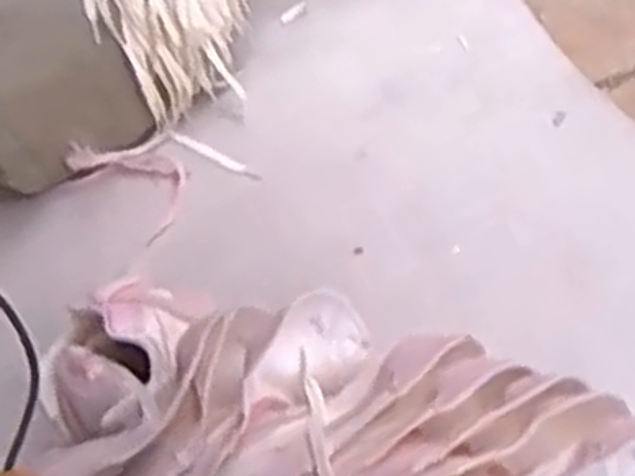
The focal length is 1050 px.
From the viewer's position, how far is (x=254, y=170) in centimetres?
103.0

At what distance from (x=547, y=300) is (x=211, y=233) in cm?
31.5

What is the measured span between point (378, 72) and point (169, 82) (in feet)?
0.693

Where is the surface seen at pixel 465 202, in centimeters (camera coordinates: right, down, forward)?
(14.1, -3.4, 99.2)

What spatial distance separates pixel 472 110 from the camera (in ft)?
3.385

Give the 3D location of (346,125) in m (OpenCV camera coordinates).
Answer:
(0.031, -0.111, 1.051)

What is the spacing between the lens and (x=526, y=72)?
3.385 feet

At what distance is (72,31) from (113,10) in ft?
0.126

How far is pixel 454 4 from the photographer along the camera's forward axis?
1.070m

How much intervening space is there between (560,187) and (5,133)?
477mm

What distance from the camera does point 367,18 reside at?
1083mm

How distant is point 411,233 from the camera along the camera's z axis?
98.6 centimetres

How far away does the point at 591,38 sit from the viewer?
1.049m

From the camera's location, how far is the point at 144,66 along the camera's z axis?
962 mm

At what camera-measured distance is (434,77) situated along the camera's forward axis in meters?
1.053

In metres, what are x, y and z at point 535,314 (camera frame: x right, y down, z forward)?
(0.194, 0.069, 0.920)
